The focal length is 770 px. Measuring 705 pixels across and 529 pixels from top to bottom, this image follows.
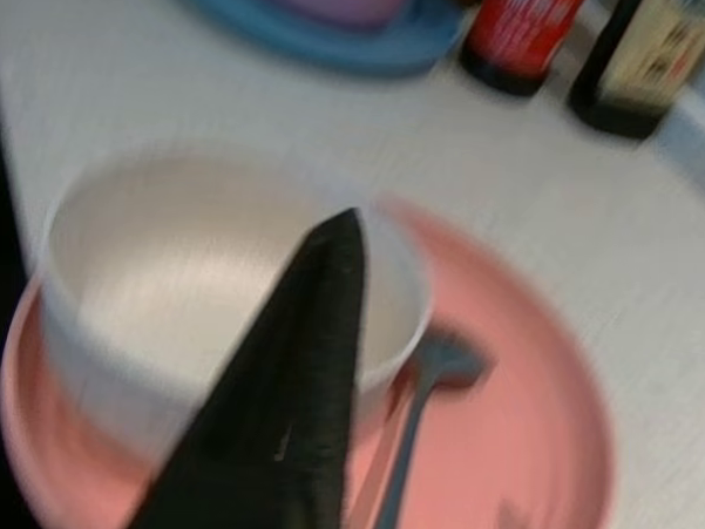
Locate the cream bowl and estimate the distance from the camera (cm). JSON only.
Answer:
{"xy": [207, 280], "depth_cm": 28.7}

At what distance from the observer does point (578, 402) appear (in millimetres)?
291

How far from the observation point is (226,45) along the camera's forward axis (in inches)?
17.81

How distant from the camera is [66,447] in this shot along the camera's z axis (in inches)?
9.00

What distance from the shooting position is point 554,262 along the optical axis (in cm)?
38.8

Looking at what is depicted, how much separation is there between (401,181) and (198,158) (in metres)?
0.148

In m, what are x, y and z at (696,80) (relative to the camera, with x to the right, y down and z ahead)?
(0.257, -0.140, 0.535)

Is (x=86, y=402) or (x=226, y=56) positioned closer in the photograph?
(x=86, y=402)

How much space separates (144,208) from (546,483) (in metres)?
0.172

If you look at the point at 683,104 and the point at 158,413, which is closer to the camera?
the point at 158,413

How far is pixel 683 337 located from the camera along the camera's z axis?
1.211 feet

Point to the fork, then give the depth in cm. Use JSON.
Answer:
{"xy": [412, 409], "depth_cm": 27.6}

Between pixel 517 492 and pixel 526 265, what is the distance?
0.139m

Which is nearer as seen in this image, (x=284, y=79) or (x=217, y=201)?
(x=217, y=201)

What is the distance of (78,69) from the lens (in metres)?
0.392

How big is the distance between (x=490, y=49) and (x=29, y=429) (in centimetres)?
38.7

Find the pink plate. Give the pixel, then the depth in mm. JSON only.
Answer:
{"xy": [500, 433], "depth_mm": 285}

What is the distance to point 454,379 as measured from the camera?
29.2 cm

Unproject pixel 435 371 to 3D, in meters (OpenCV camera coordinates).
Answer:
(0.031, 0.040, 0.288)

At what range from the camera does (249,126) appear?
0.398 metres
